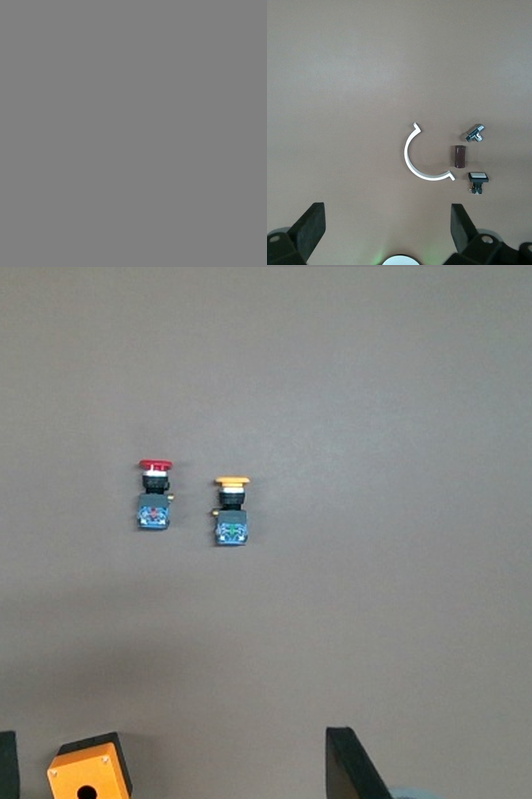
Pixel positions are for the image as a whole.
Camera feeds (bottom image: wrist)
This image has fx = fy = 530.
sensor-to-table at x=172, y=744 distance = 62 cm.
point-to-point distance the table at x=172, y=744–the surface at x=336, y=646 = 23 cm.
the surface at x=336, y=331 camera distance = 63 cm.
